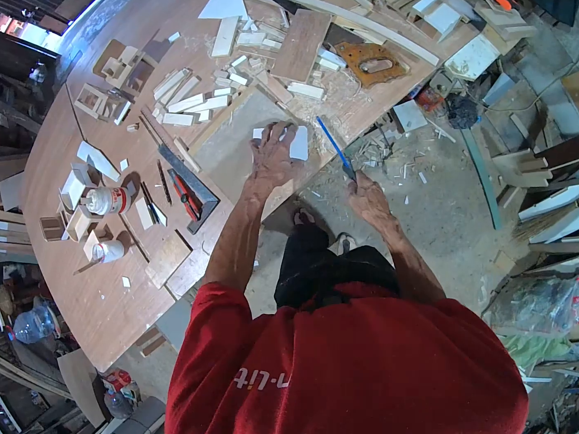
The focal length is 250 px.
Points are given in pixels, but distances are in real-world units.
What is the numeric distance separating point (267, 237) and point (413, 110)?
1.049 m

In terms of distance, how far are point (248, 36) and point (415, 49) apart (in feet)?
1.452

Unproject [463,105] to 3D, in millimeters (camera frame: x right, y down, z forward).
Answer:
(1011, -652, 1109)

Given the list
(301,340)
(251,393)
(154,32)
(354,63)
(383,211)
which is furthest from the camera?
(154,32)

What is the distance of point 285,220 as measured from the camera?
4.484 ft

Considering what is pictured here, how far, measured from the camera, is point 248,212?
16.89 inches

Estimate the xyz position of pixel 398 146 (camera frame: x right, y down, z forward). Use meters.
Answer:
(0.577, -0.374, 1.216)

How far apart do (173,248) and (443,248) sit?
1.342 metres

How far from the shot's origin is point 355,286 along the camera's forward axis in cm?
42.2

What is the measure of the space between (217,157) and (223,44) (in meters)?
0.347

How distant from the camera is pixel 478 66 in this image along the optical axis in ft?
1.542

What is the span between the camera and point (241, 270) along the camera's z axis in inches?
15.51

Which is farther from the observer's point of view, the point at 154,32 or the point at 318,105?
the point at 154,32

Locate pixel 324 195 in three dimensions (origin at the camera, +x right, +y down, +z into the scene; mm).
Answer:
(183, -113, 1308)

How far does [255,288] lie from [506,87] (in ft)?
6.421

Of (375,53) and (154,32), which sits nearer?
(375,53)

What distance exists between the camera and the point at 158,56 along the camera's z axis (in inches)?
24.82

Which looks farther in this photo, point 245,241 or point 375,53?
point 375,53

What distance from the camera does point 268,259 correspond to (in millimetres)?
1399

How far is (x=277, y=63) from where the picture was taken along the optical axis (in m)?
0.535

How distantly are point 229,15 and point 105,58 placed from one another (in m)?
0.413

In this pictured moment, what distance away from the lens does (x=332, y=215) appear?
132.1 centimetres

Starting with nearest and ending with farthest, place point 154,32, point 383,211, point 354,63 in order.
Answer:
point 383,211 → point 354,63 → point 154,32
